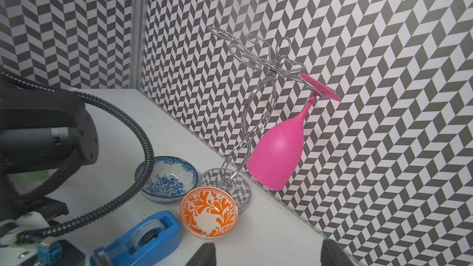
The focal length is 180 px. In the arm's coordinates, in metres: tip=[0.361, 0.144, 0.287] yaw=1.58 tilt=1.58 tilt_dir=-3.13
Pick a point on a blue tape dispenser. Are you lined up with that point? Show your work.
Blue tape dispenser: at (136, 249)
Going straight down, the gripper lands: below the picture
Error right in the picture ≈ -0.107 m
Error up in the picture ≈ 0.125 m
Picture right, in the arm's axes = (cos(yaw), sin(yaw)) = (cos(1.58), sin(1.58)) = (-0.009, 1.000)
Picture up, in the arm's axes = (-sin(yaw), cos(yaw)) = (-1.000, -0.009)
Move = error right × picture right + error up × picture up = -0.107 × (-0.009, 1.000) + 0.125 × (-1.000, -0.009) = (-0.124, -0.108) m
New position = tip + move = (0.361, 0.144) + (-0.124, -0.108) = (0.237, 0.036) m
Distance to move = √((-0.124)² + (-0.108)²) = 0.164 m
Lined up (within 0.02 m)? 0.164 ≥ 0.02, so no
